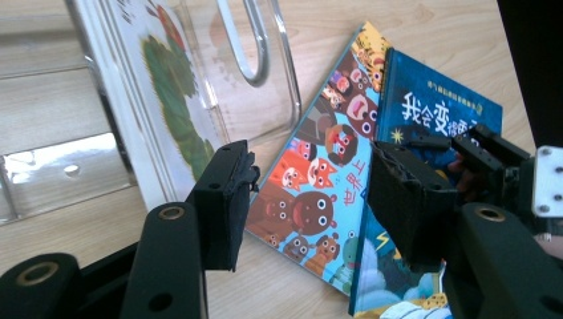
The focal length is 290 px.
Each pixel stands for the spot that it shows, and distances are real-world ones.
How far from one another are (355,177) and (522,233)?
0.788 ft

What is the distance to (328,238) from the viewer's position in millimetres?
281

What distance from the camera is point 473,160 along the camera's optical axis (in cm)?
29.0

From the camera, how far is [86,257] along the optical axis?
21.6 cm

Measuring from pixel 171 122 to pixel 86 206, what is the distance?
124mm

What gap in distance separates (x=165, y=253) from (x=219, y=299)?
224 millimetres

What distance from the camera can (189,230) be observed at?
0.211ft

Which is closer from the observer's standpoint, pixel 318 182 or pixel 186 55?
pixel 186 55

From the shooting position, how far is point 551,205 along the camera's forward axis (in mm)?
222

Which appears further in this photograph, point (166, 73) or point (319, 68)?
point (319, 68)

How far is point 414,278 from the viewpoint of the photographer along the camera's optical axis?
0.313m

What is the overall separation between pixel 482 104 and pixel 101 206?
46.3cm

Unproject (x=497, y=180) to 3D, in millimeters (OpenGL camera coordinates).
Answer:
(208, -20, -276)

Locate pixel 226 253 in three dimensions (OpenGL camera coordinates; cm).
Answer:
(-1.5, -2.6, -8.1)

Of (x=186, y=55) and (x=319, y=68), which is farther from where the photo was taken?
(x=319, y=68)

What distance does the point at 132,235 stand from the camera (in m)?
0.230

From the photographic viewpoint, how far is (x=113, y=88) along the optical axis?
0.124 meters

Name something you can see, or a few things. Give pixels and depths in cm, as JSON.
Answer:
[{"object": "leaf book", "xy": [165, 93], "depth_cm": 15.8}]
